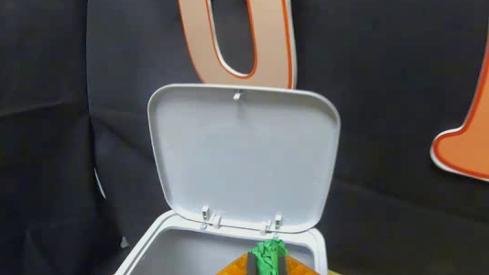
I'm about to grab the lid. How wide is it (cm)?
18.7 cm
the lid or the green paper nearer to camera
the green paper
